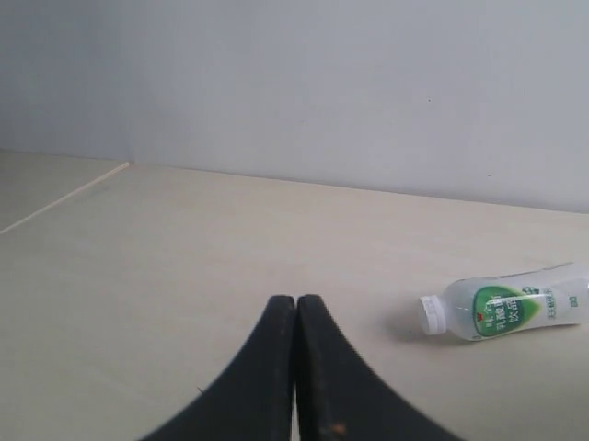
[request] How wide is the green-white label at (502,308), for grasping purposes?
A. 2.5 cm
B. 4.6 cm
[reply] B
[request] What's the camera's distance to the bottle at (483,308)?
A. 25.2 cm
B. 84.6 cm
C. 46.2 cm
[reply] C
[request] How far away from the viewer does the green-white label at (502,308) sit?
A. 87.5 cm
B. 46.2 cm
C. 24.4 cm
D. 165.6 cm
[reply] B
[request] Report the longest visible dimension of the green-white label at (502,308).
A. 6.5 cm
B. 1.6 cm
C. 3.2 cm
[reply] A
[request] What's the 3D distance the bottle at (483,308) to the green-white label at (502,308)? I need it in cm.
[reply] 1.9 cm.
